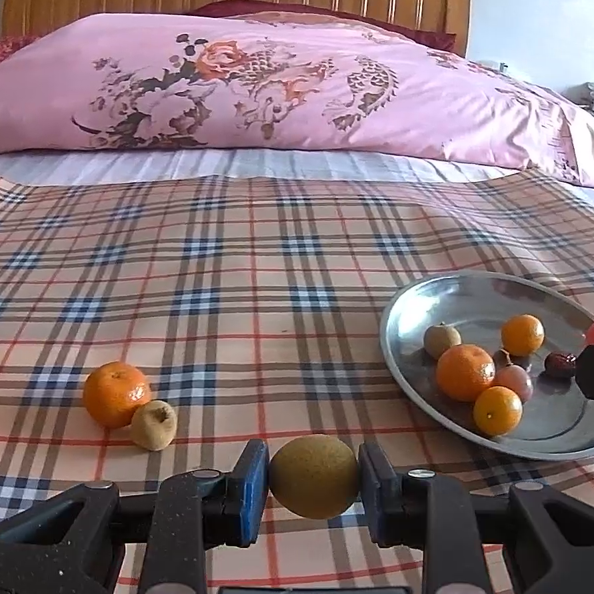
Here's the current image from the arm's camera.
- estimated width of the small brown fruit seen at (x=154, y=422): 3 cm
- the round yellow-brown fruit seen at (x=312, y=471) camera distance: 13 cm
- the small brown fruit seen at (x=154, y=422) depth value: 27 cm
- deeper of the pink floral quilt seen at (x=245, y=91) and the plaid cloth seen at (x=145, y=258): The pink floral quilt
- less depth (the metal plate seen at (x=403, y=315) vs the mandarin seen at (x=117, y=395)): The mandarin
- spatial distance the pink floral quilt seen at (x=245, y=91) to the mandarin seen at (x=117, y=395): 67 cm
